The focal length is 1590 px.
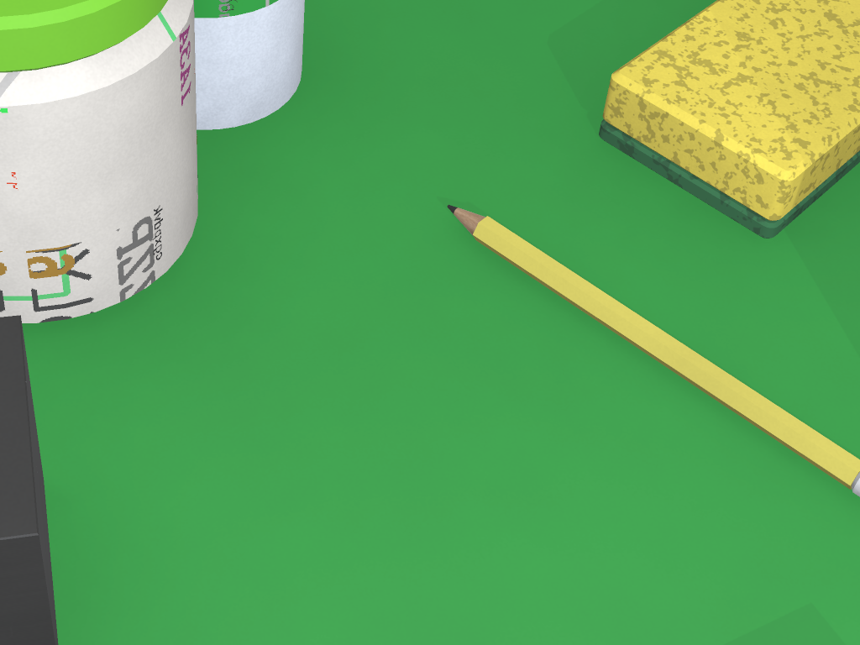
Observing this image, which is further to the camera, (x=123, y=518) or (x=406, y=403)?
(x=406, y=403)

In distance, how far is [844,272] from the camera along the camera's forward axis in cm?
45.1

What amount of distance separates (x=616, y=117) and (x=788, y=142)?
5.2 cm

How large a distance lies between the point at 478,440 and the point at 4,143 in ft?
0.439

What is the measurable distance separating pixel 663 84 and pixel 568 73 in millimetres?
48

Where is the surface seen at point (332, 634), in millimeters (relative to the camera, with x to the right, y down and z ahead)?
(-22, 69, 354)

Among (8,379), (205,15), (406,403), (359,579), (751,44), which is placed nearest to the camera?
(8,379)

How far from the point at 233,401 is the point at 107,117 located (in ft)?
0.257

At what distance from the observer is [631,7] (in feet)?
1.738

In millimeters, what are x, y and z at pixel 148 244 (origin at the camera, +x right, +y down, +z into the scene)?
(-72, -20, 404)

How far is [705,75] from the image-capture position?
1.530 ft

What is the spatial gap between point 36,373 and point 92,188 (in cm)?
5.3

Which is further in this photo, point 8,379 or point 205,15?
point 205,15

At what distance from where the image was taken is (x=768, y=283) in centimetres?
44.5

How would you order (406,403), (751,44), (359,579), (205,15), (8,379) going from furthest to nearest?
(751,44) → (205,15) → (406,403) → (359,579) → (8,379)

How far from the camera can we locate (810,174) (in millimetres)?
450

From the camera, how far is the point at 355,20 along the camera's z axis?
511 millimetres

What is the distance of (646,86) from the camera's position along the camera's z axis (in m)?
0.460

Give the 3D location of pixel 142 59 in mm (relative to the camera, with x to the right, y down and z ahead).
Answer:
(-66, -60, 365)

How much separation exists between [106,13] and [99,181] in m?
0.044

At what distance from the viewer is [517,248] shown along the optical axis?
43.5 cm

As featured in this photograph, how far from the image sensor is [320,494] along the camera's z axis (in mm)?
381
